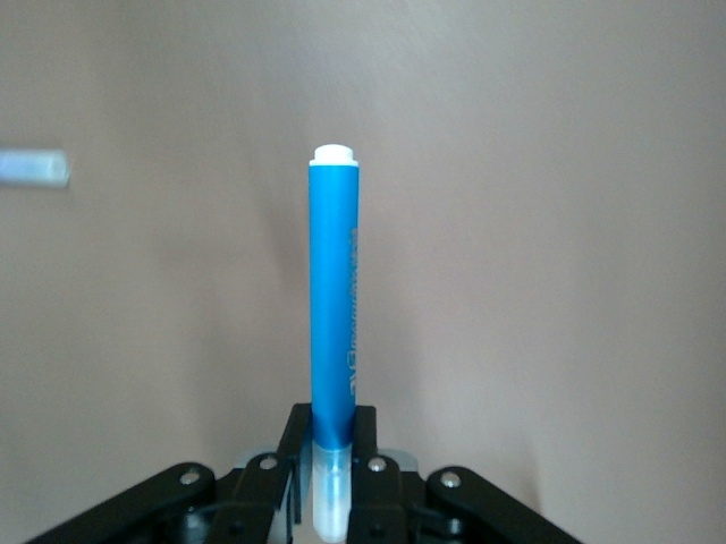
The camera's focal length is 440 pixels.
camera-to-surface at <665, 479> distance (centimetres) = 27.0
the surface at <276, 34> camera distance (centimetres) = 21.6
the surface at <59, 309> depth estimate (centimetres) = 24.8
the surface at <432, 268> observed depth (centimetres) = 24.1
the surface at <657, 108> distance to camera (centimetres) = 22.3
the surface at <244, 134>/the surface at <446, 510> closer to camera = surface at <446, 510>
3D dist the surface at <59, 309> to the surface at <432, 268> (centimetres) = 21.2
estimated 3D distance, the surface at <244, 134> to the surface at <657, 108> (centimetres) = 21.2
